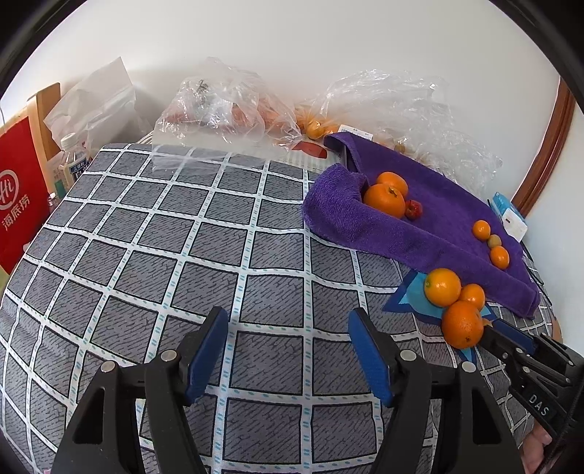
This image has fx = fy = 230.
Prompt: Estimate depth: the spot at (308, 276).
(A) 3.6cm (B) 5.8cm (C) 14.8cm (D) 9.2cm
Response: C

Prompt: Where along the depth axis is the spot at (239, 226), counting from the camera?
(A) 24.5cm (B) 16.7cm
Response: B

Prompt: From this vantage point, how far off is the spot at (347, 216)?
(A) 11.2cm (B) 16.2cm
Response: B

